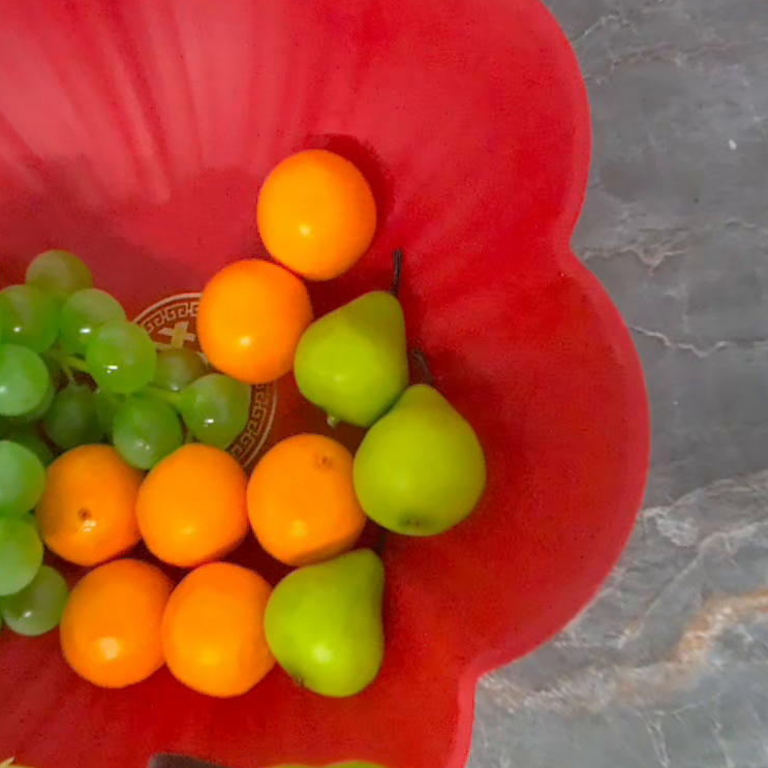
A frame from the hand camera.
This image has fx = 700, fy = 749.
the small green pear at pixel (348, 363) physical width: 1 inch.
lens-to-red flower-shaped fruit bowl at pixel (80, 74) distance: 8 inches.
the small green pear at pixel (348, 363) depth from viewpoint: 7 inches.
